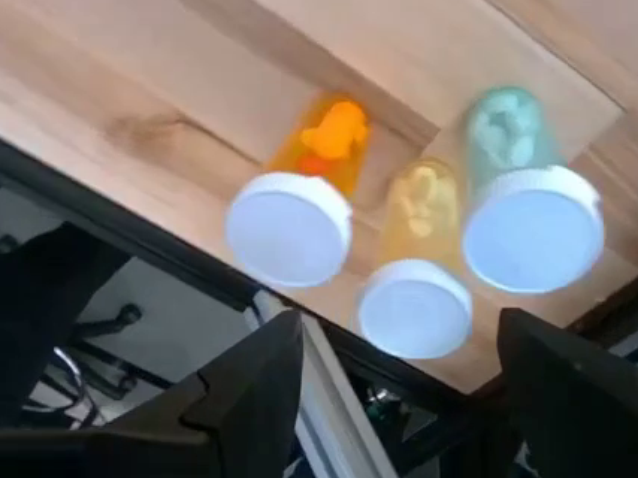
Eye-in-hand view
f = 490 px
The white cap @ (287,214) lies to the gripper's left.
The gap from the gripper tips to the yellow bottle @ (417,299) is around 6 mm.
